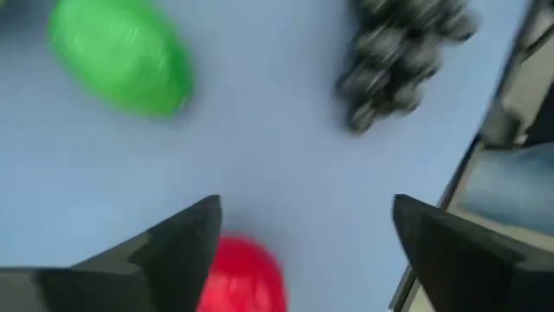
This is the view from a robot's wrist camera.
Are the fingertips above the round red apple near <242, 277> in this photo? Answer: Yes.
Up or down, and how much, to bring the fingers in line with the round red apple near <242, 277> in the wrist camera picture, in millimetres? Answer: Approximately 51 millimeters down.
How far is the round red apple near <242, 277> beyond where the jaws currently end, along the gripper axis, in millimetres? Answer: The round red apple near <242, 277>: 17 millimeters.
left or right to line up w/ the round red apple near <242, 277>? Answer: Left.
